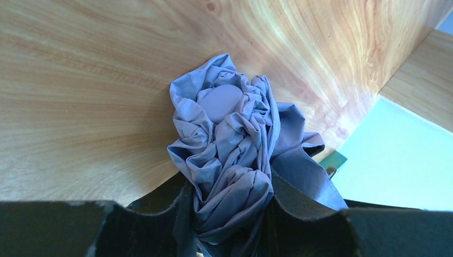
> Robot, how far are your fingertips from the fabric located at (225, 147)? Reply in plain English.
The separation between the fingertips and the fabric located at (225, 147) measures 5.5 cm.
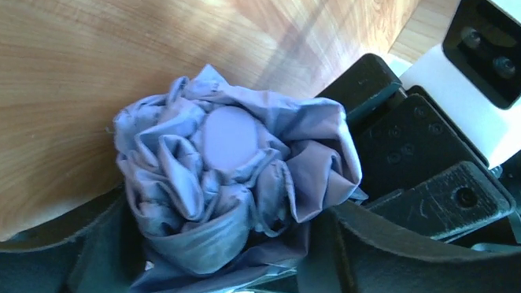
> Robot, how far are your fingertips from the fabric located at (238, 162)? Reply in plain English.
The separation between the fingertips and the fabric located at (238, 162) measures 5.2 cm.
